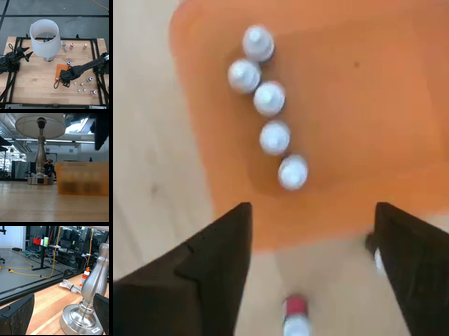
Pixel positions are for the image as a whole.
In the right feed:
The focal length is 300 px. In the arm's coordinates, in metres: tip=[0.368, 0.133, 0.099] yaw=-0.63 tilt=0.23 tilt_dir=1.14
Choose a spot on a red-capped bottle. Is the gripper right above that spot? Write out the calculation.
Red-capped bottle: at (295, 313)
Going straight down, the gripper lands at: (314, 174)
Gap right in the picture ≈ -0.012 m
Gap up in the picture ≈ -0.095 m
Picture right, in the arm's axes = (cos(yaw), sin(yaw)) = (cos(-0.63), sin(-0.63)) = (0.808, -0.589)
Picture up, in the arm's axes = (-sin(yaw), cos(yaw)) = (0.589, 0.808)
Move = gap right × picture right + gap up × picture up = -0.012 × (0.808, -0.589) + (-0.095) × (0.589, 0.808) = (-0.066, -0.070) m
Goal = tip + move = (0.368, 0.133) + (-0.066, -0.070) = (0.302, 0.063) m
Distance to move = √((-0.066)² + (-0.070)²) = 0.096 m
Lined up (within 0.02 m)? 0.096 ≥ 0.02, so no
